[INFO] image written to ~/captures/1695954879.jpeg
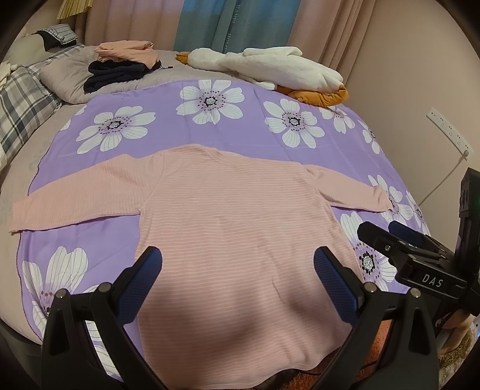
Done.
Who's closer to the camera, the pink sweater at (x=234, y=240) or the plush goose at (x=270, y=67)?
The pink sweater.

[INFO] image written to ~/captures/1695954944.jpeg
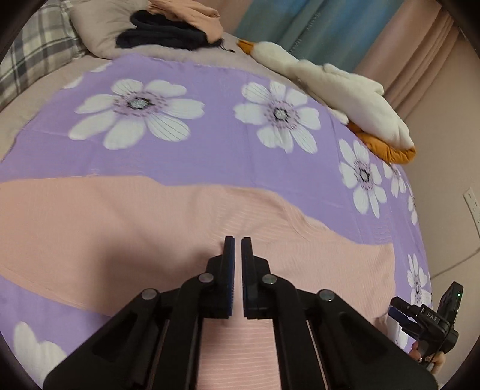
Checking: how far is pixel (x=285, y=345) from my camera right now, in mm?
42mm.

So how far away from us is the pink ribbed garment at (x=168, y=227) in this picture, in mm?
171mm.

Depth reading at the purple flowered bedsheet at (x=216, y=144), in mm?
288mm.

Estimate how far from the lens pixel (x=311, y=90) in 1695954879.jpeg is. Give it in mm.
662mm.

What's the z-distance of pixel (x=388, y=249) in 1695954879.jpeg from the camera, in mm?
105mm.

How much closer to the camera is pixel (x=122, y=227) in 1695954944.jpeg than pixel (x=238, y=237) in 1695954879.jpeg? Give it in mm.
130mm.

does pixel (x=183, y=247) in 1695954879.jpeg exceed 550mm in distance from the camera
No.

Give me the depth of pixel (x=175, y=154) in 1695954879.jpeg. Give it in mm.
366mm.

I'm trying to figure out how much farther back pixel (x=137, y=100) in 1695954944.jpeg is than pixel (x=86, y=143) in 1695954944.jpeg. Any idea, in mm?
90mm.

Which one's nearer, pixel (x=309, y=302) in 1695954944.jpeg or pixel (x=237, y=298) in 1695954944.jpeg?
Pixel (x=309, y=302) in 1695954944.jpeg.

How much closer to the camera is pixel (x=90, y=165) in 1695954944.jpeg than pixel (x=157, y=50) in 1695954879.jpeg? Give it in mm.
680mm.

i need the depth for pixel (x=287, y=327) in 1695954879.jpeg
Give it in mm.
198mm.

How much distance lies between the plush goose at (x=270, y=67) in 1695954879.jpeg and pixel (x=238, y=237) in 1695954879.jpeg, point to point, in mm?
677mm.

